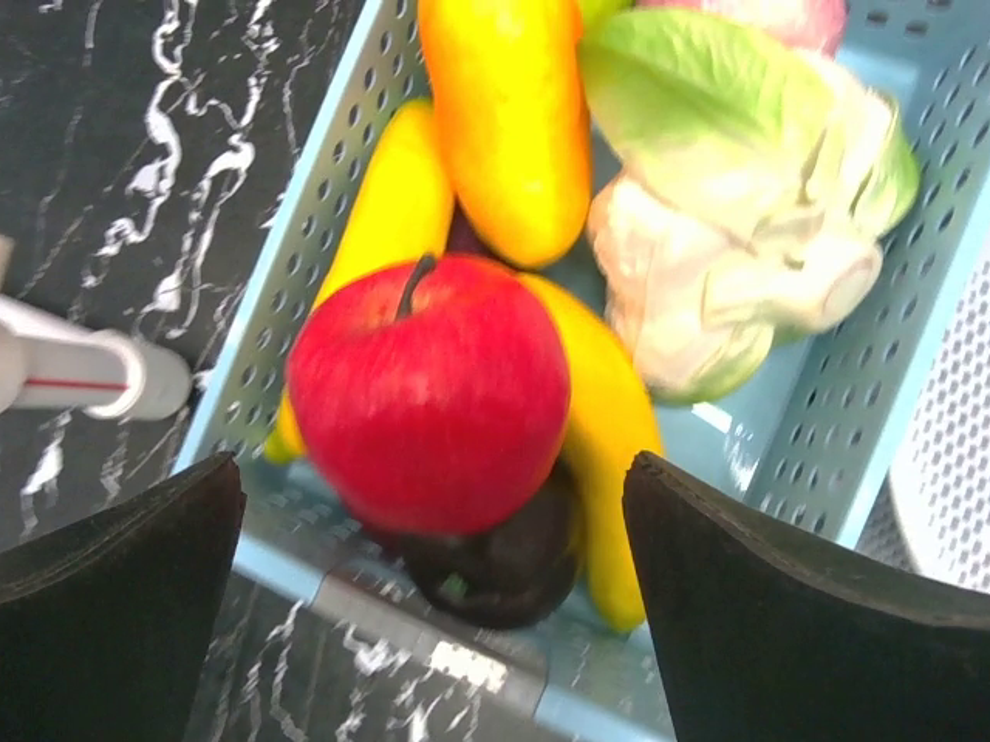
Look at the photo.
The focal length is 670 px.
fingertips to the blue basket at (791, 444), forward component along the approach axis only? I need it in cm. 6 cm in the pointing direction.
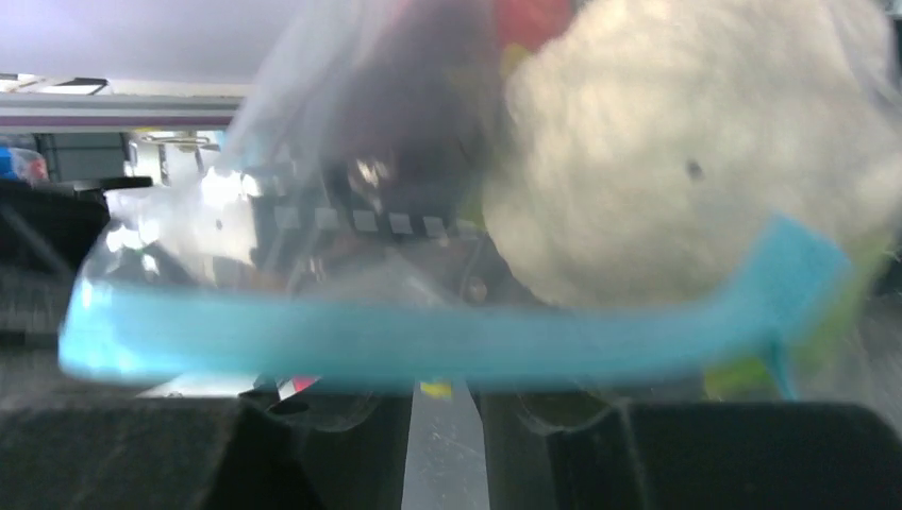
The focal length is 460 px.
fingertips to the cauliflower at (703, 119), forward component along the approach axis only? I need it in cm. 2 cm in the pointing direction.
